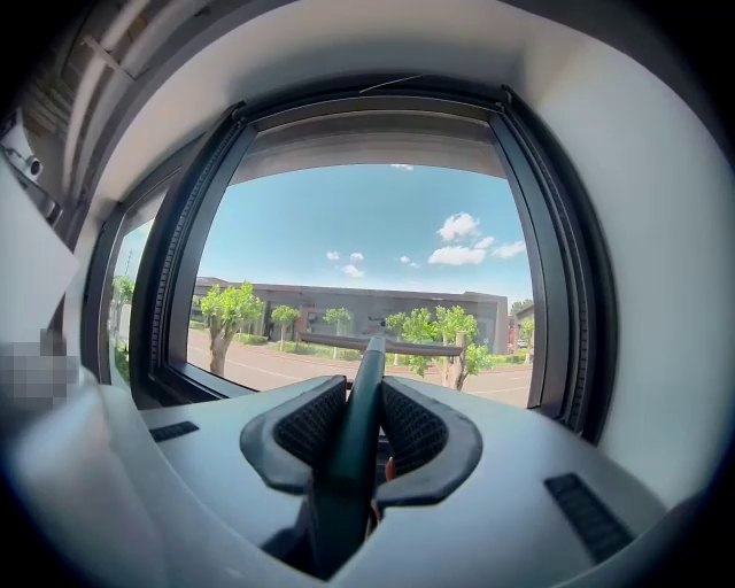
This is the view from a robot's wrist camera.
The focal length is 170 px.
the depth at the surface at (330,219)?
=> roughly 353 millimetres
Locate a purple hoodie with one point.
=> not found
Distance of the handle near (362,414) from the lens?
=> roughly 88 millimetres
